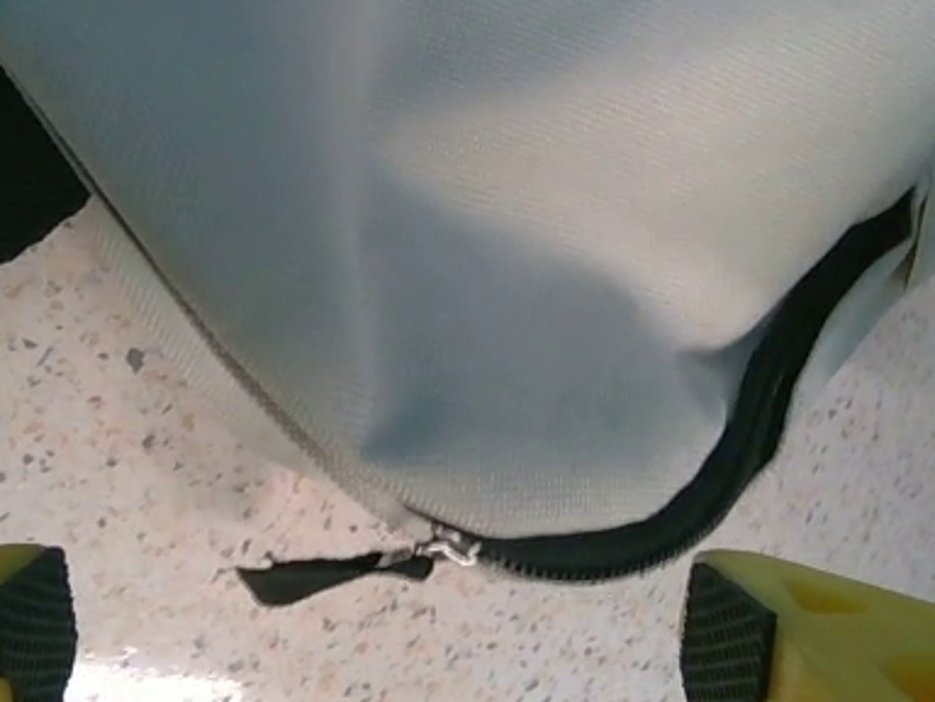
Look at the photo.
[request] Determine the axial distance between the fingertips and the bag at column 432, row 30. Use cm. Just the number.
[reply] 6.8
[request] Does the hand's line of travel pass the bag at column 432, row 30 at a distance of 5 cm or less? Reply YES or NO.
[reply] YES
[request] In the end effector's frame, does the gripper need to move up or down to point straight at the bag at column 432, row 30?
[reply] up
